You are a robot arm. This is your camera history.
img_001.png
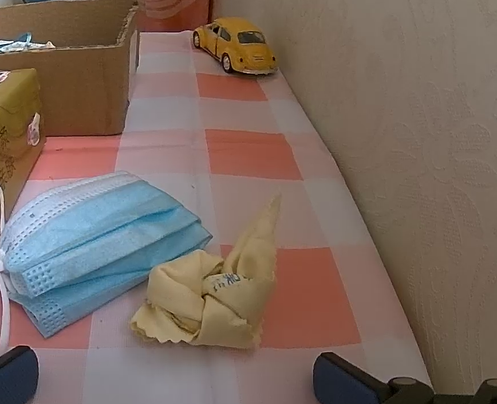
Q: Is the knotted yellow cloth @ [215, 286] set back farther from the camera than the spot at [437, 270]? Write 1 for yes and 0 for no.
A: 0
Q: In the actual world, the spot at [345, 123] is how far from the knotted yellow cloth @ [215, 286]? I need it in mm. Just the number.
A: 170
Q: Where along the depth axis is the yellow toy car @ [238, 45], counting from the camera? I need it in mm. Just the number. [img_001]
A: 374
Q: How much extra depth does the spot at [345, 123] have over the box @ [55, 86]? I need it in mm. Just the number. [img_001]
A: 36
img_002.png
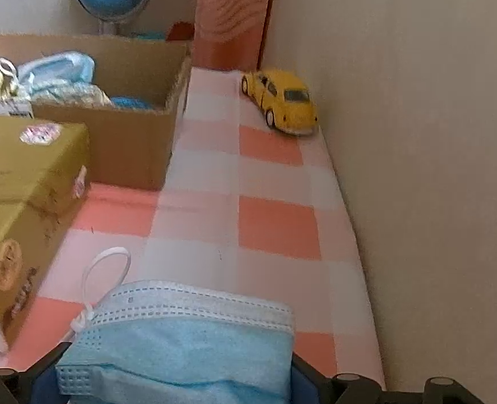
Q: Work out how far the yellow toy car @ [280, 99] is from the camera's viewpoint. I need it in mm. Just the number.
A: 396
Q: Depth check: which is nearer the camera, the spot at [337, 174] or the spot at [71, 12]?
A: spot at [337, 174]
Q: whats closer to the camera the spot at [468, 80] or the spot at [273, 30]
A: spot at [468, 80]
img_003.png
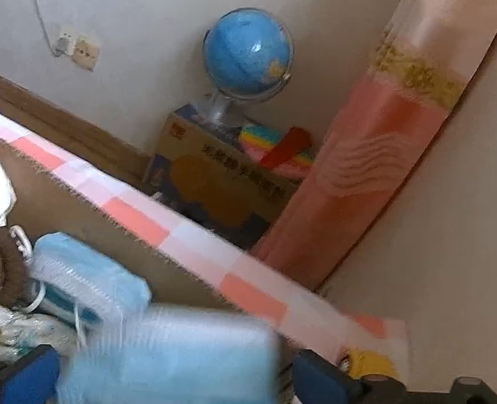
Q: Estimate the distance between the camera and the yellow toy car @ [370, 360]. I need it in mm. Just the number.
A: 297
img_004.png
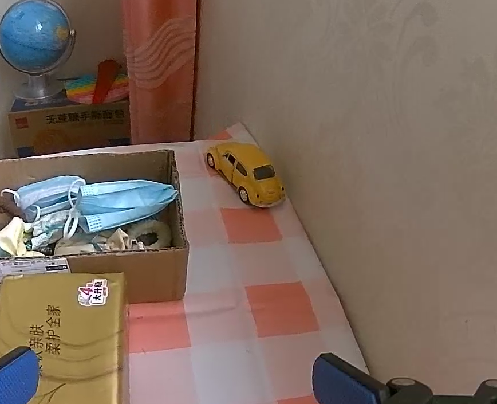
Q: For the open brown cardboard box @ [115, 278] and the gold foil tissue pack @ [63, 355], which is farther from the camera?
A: open brown cardboard box
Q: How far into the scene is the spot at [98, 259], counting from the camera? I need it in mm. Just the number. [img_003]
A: 214
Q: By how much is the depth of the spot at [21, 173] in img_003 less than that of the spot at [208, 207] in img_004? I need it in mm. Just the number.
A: 229
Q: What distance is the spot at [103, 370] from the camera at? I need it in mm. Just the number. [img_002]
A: 106
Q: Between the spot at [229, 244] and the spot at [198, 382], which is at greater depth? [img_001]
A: spot at [229, 244]
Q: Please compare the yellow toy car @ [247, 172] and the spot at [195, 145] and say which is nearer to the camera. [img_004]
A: yellow toy car @ [247, 172]
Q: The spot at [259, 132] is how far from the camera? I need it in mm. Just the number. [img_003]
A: 1038
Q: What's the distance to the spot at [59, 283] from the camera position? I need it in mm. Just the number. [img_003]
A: 189
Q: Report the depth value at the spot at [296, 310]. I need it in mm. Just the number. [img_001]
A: 176
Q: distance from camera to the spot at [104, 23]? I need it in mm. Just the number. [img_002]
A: 1084
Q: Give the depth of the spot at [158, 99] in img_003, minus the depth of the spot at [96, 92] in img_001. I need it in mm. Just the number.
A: 949
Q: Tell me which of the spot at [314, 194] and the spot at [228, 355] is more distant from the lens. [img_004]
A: spot at [314, 194]
